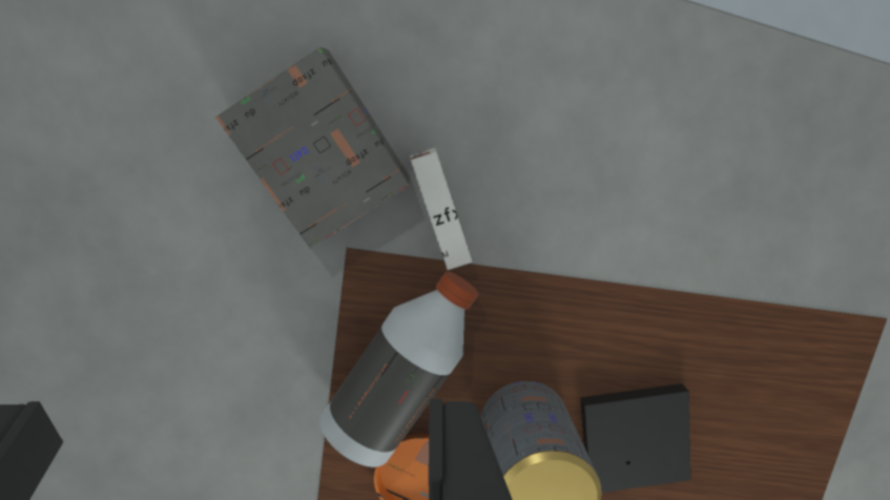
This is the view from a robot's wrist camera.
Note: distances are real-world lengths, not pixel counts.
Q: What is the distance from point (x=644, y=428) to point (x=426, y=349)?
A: 21.7 cm
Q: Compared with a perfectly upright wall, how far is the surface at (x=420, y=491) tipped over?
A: 90 deg
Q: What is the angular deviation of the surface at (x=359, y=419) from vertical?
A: 68 deg
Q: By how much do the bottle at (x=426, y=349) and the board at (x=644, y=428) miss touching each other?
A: 12.1 cm
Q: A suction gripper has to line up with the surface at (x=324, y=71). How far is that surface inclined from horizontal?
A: 0 deg
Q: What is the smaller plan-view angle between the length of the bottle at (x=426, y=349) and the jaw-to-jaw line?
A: 56 deg
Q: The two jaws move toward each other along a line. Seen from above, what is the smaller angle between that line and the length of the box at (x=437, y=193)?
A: 72 deg
